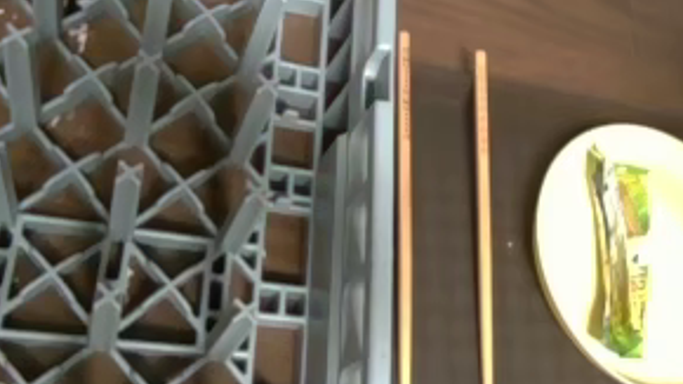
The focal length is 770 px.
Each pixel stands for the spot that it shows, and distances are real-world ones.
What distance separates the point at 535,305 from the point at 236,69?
22.4 centimetres

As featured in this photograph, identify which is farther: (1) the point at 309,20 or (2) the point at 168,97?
(1) the point at 309,20

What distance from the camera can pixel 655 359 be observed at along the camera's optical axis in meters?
0.46

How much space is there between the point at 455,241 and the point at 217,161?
0.15 m

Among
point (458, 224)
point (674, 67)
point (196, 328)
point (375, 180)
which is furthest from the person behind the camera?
point (674, 67)

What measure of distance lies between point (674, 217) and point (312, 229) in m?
0.26

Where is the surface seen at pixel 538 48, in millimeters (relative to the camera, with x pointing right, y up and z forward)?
(142, 103, 539)

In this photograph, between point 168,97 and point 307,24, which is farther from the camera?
point 307,24

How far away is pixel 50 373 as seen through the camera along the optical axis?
0.35 meters

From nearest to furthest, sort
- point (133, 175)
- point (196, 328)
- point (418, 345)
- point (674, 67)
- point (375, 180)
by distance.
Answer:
point (133, 175) → point (375, 180) → point (196, 328) → point (418, 345) → point (674, 67)

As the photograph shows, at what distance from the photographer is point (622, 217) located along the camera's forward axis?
48.4cm

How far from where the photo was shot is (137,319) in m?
0.38

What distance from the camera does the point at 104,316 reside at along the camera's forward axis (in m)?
0.31

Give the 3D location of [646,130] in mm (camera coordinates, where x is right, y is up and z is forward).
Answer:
(210, 42, 509)

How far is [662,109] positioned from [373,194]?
0.32 m

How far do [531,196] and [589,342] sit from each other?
0.10 metres

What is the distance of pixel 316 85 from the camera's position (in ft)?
1.48

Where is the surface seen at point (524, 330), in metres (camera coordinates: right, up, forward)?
(0.109, -0.082, 0.446)

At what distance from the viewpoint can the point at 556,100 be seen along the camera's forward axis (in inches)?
20.57

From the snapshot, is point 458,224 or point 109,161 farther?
point 458,224

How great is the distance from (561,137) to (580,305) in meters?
0.12

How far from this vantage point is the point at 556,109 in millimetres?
519

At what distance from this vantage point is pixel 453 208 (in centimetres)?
46.3
